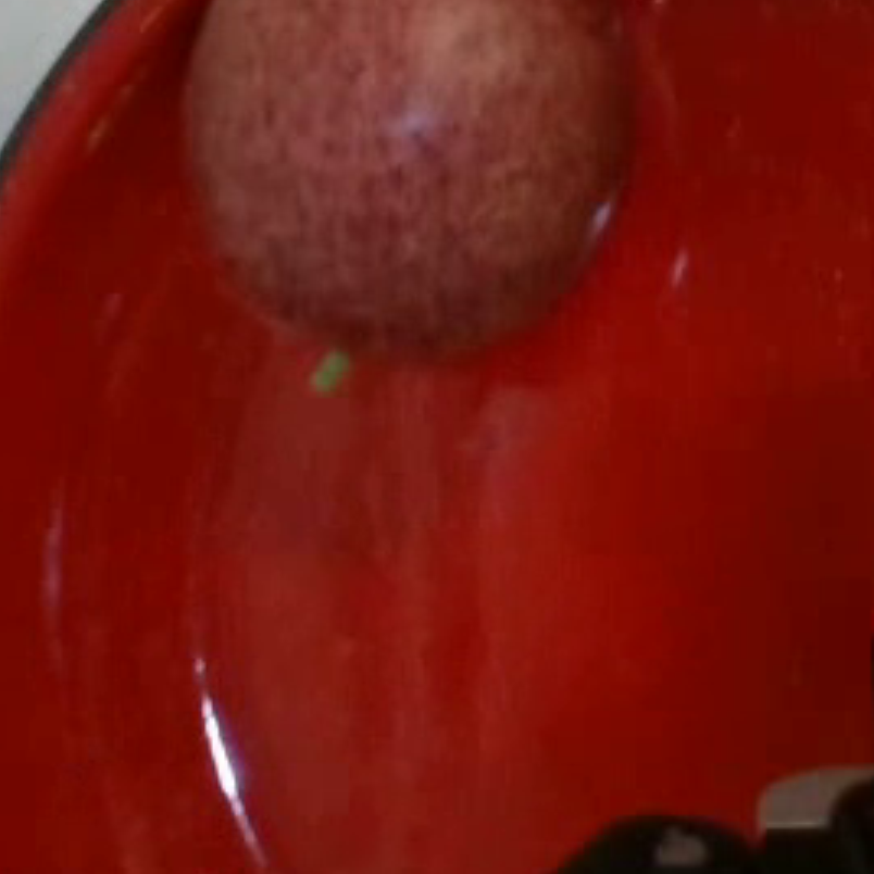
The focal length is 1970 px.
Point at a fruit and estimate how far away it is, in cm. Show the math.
Pixel: (406, 79)
Opposite edges: (187, 115), (627, 115)
Size in pixels = 627 - 187 = 440 px
Actual size ~ 5.9 cm
Distance from the camera = focal length * actual size / size in pixels = 1970 * 5.9 / 440 = 26.4 cm
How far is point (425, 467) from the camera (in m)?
0.305
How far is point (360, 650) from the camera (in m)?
0.306
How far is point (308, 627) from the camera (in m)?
0.308
